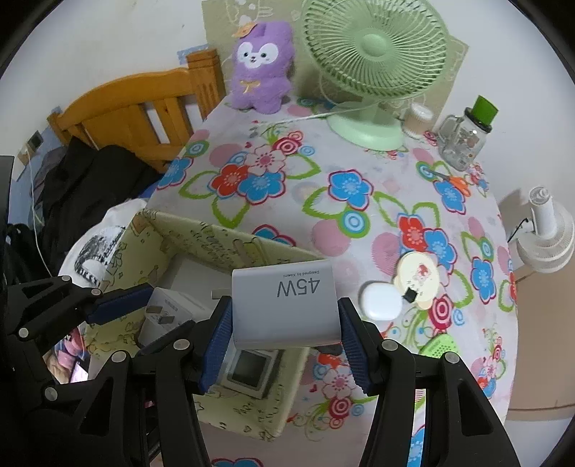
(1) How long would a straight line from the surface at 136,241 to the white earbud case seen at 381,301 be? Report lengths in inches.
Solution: 11.1
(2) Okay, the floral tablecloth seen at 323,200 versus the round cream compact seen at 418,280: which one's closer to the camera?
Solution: round cream compact
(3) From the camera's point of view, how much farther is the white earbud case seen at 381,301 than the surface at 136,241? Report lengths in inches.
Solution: 1.8
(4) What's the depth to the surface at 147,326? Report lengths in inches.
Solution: 8.9
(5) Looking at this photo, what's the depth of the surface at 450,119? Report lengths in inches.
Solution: 12.9
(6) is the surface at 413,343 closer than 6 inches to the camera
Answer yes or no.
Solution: no
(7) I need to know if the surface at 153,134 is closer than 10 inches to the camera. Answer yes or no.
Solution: no
